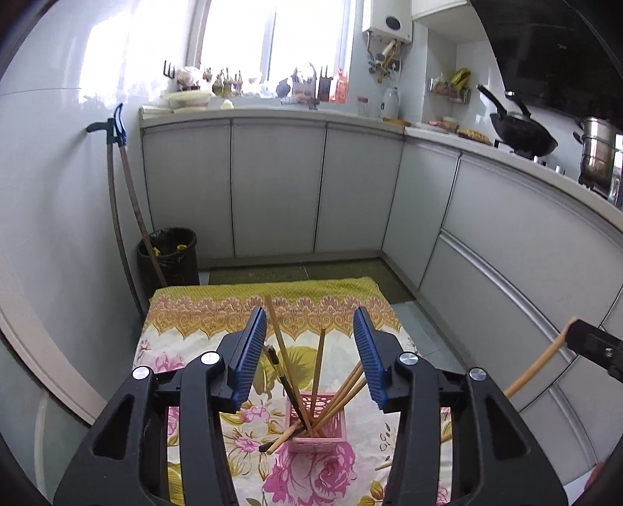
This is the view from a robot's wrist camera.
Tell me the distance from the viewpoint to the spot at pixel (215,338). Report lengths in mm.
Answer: 452 mm
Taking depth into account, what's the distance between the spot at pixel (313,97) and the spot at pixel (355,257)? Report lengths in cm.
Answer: 100.5 cm
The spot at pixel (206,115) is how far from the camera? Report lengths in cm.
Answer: 76.5 cm
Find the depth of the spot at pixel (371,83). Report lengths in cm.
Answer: 129.7 cm
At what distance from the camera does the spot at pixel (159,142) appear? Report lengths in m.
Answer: 0.768 m
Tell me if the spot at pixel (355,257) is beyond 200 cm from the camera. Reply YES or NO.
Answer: NO
